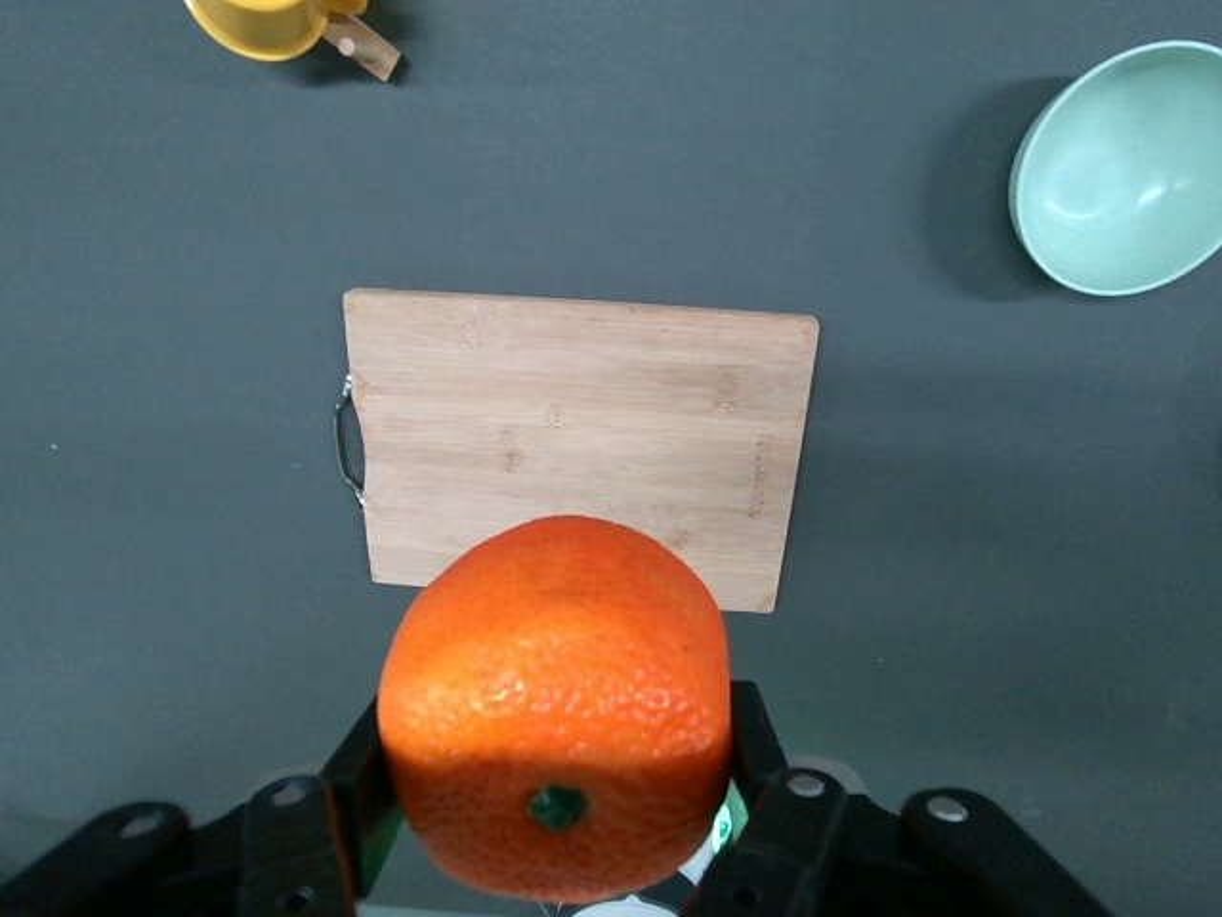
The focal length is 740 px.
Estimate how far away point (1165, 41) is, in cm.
43.6
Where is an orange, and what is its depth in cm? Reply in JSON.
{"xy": [552, 707], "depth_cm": 11.7}
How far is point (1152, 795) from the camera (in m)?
0.660
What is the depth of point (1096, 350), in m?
0.509
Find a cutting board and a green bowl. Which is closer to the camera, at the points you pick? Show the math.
Cutting board: pixel (573, 430), depth ≈ 54.2 cm
Green bowl: pixel (1125, 169), depth ≈ 45.5 cm
Compare the depths: 45.5 < 54.2
Closer: green bowl
